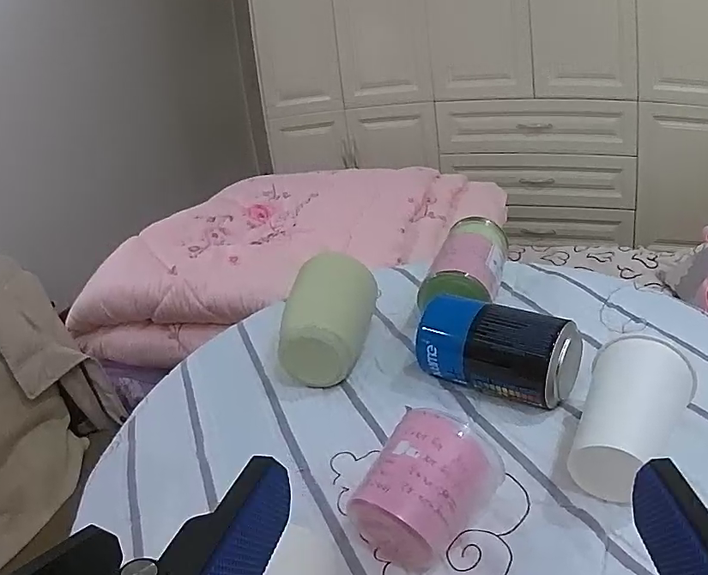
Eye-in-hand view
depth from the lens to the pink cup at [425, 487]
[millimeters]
Close to 245 mm.

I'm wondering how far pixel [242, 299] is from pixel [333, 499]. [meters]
The distance is about 0.744 m.

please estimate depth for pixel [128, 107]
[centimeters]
About 273.0 cm.

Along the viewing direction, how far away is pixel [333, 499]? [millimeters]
It's roughly 311 mm from the lens.

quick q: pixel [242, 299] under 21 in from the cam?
no

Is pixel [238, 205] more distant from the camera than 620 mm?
yes

